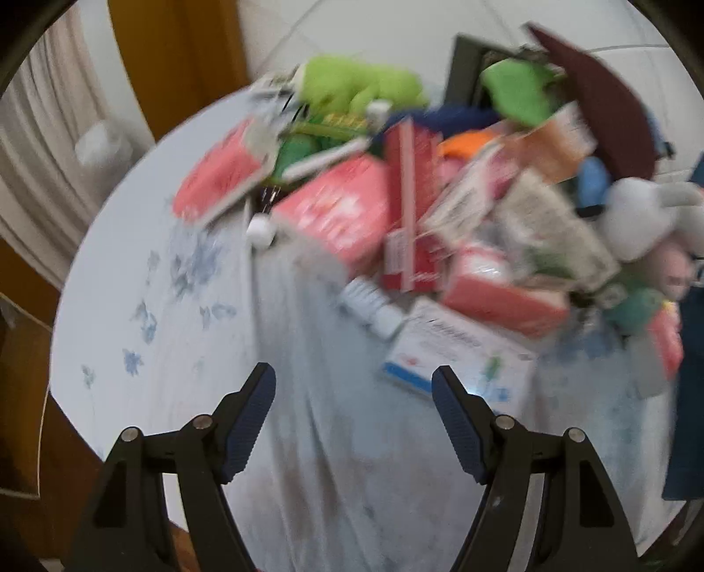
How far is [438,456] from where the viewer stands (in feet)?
0.57

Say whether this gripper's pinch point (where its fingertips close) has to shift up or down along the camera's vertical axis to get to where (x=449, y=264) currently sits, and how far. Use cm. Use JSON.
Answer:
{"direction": "up", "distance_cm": 6.0}

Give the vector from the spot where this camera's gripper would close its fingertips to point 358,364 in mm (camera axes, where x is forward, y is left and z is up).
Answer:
(80, -6, -19)

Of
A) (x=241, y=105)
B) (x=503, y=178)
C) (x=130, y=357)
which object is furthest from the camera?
(x=241, y=105)

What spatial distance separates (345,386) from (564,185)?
24.8 cm

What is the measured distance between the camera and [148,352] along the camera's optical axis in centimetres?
21.1

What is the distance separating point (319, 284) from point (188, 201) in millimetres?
165

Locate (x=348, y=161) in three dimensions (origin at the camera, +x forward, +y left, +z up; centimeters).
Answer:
(24.9, 0.2, 13.6)

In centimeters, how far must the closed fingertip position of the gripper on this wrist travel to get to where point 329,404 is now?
8.2

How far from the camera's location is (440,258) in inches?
7.88

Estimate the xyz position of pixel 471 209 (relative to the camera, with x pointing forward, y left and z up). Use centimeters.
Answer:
(18.4, -9.2, 6.7)

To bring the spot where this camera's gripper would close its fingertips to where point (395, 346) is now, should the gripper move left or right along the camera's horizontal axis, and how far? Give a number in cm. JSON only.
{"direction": "right", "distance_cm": 3.4}

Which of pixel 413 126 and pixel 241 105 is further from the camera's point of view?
pixel 241 105

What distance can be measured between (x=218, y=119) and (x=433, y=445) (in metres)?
0.65

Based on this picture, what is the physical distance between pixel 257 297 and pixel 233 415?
17.2 cm

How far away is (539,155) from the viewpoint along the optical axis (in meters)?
0.15

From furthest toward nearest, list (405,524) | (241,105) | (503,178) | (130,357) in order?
(241,105), (130,357), (503,178), (405,524)

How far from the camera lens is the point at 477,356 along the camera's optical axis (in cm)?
19.3

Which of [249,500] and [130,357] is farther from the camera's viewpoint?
[130,357]

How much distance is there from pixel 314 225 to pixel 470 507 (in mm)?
263

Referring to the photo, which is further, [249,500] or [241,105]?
[241,105]

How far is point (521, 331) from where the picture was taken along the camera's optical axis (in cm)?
20.6

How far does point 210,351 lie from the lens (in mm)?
214

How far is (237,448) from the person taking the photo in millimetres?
70

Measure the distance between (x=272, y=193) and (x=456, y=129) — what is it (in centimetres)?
21.8

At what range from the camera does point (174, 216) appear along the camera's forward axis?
295 mm

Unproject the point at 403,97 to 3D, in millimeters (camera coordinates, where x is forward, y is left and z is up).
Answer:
(307, -76, 286)
